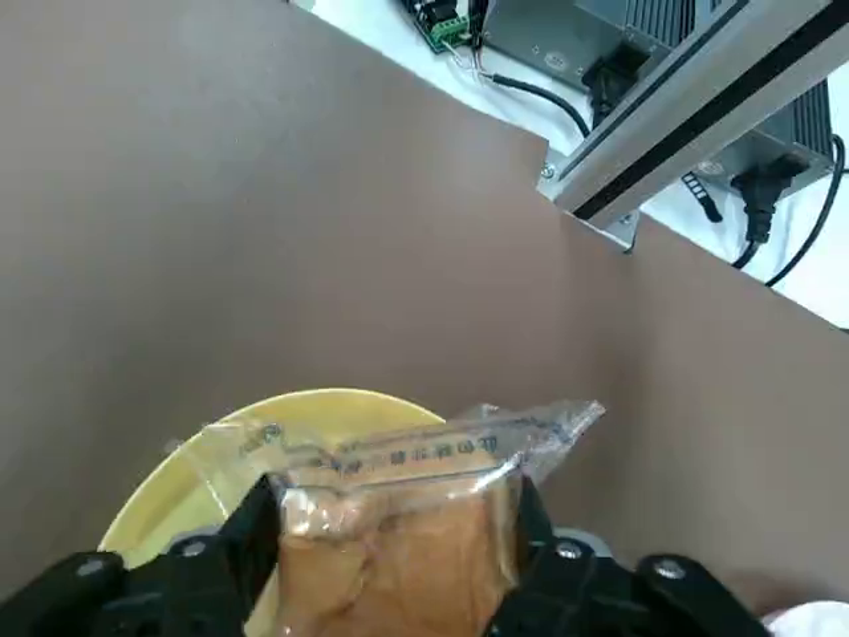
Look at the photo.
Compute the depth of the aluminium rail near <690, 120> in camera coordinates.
23.4 cm.
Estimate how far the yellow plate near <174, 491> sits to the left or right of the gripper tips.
Left by 9.4 cm.
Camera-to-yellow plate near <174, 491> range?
20.7 cm.
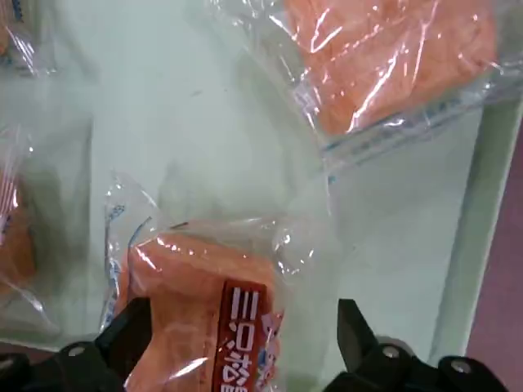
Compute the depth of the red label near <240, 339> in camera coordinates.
13.8 cm.
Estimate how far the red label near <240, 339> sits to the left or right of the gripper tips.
Left by 0.1 cm.
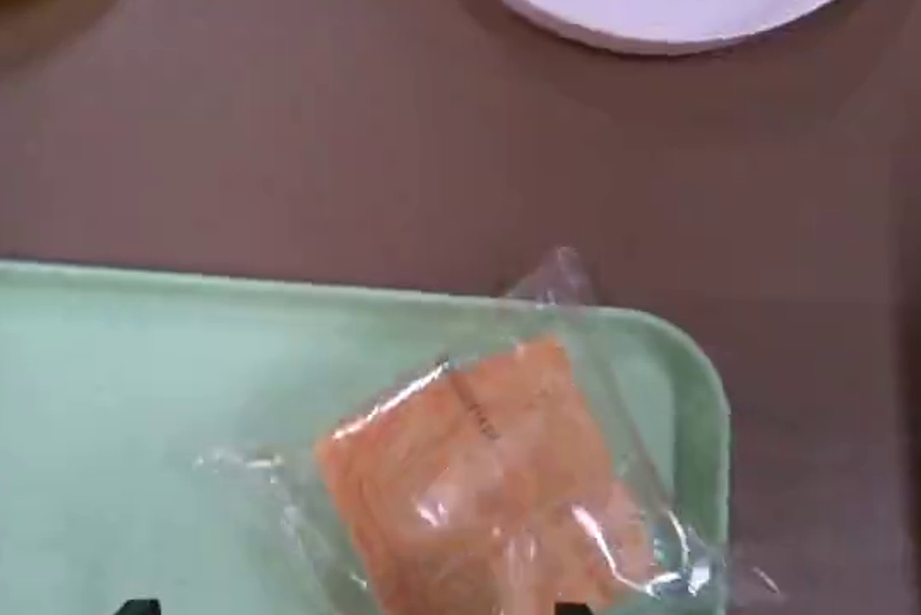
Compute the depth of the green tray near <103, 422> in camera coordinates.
21.8 cm.
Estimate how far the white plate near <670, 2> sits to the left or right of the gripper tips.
Right by 10.1 cm.
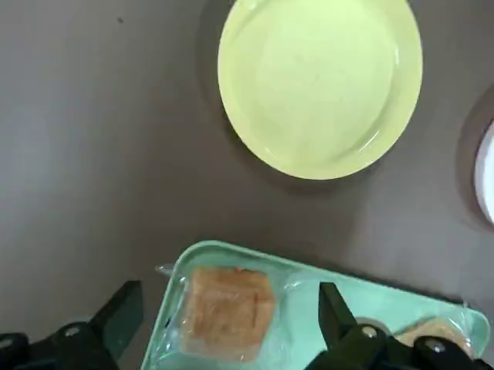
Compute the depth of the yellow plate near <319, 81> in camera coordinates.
26.7 cm.
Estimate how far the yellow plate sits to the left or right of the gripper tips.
Right by 7.0 cm.
